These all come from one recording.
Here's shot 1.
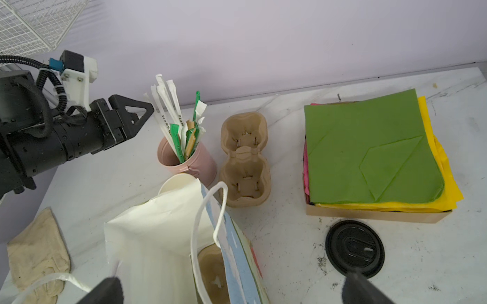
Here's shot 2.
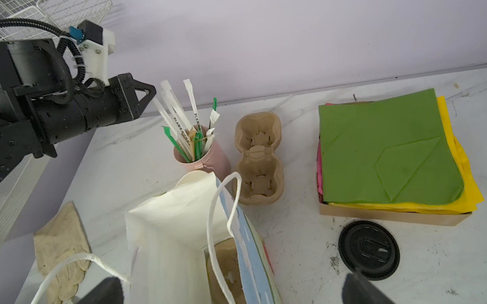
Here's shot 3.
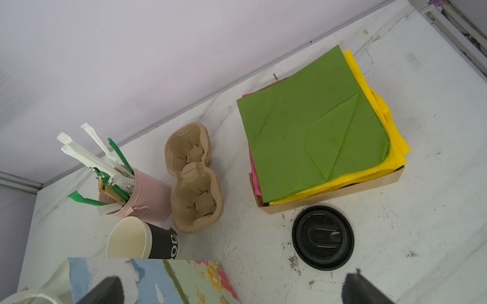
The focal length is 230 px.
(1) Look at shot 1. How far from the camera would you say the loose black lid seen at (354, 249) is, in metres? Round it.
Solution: 0.40 meters
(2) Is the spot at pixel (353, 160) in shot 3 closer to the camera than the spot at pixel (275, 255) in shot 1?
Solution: yep
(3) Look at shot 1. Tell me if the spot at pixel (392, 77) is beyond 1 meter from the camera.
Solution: nope
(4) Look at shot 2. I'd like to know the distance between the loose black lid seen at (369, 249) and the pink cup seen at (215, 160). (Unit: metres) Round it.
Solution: 0.31 meters
